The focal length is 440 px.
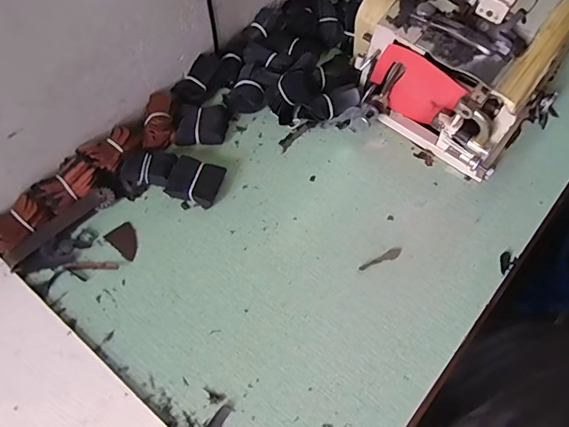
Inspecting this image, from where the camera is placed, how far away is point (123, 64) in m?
0.566

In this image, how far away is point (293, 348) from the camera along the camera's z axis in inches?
21.02

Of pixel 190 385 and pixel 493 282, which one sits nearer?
pixel 190 385

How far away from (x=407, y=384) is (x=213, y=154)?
406mm

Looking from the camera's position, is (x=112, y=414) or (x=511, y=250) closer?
(x=112, y=414)

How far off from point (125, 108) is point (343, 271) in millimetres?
382

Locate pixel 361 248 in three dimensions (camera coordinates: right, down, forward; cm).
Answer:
(10.4, 4.8, 59.3)

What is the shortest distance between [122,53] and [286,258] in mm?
337

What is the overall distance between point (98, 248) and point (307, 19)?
491 mm

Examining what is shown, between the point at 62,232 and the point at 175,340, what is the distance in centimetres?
21.2

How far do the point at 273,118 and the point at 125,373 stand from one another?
41.2 cm

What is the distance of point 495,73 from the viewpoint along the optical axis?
56.1 centimetres

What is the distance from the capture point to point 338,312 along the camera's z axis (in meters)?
0.556

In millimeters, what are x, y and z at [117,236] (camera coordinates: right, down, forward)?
(-225, 30, 587)

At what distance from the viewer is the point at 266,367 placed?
20.57 inches

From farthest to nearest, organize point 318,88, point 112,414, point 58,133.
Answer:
point 318,88 → point 58,133 → point 112,414

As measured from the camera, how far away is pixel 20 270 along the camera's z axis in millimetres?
555

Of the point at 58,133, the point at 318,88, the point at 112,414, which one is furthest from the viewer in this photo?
the point at 318,88

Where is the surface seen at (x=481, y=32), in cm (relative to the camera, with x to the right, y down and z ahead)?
(25.1, -23.0, 55.5)

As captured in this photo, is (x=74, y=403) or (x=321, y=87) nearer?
(x=74, y=403)

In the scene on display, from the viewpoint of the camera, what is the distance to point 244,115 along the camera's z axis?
0.682m

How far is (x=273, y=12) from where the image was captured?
0.738 meters

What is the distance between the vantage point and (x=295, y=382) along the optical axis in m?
0.517
